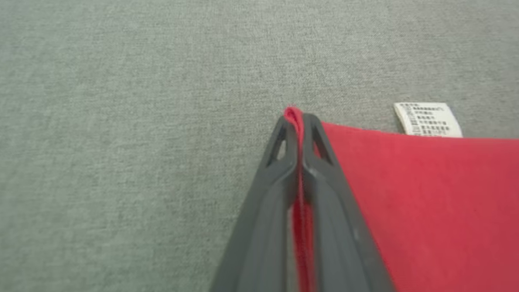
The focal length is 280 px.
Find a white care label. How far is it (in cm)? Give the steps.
Pixel: (427, 119)
Edge pixels: (427, 136), (429, 102)
Size in pixels = √((429 − 427)² + (136 − 102)²) = 34 px
Real size ≈ 1.7 cm
Depth = focal length × real size ÷ size in pixels = 280 × 1.7 ÷ 34 = 14.0 cm
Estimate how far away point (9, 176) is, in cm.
10.6
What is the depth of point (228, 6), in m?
0.17
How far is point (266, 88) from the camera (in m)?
0.14
